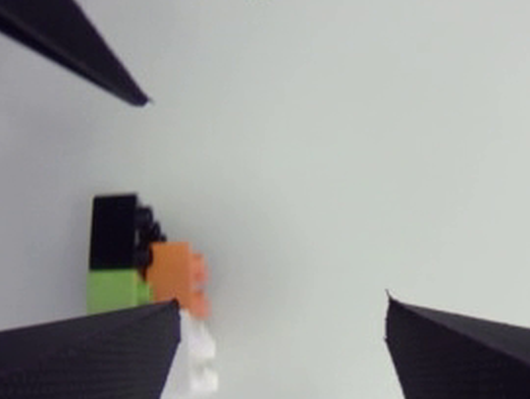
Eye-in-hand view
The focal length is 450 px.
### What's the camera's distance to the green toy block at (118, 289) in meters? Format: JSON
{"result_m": 0.150}

